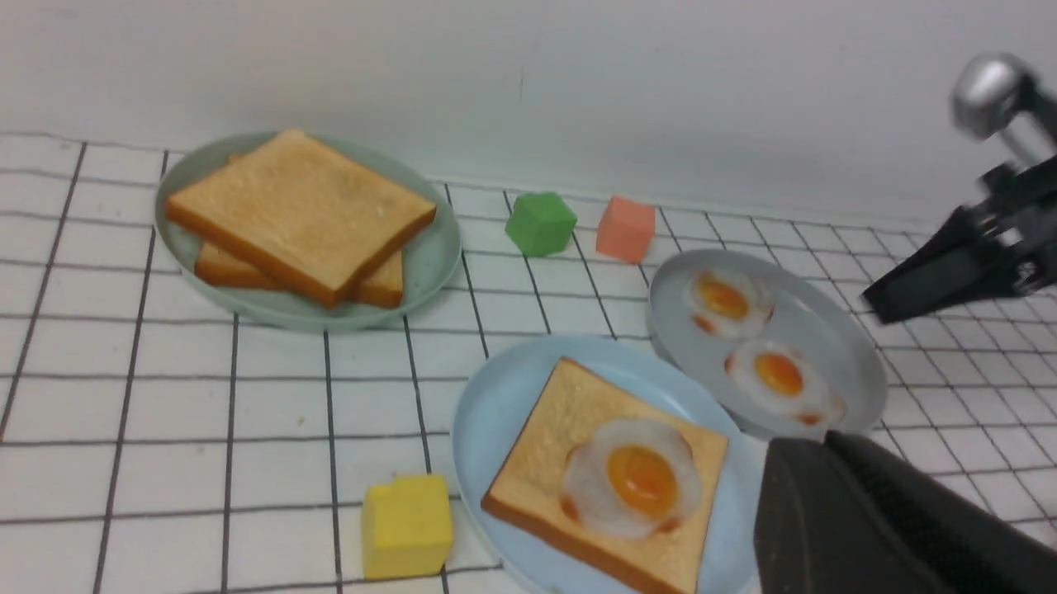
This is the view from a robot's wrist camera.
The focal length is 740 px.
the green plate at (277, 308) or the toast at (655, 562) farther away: The green plate.
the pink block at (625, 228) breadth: 4.3cm.
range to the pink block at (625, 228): 57.9cm.
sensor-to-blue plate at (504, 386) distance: 45.8cm.
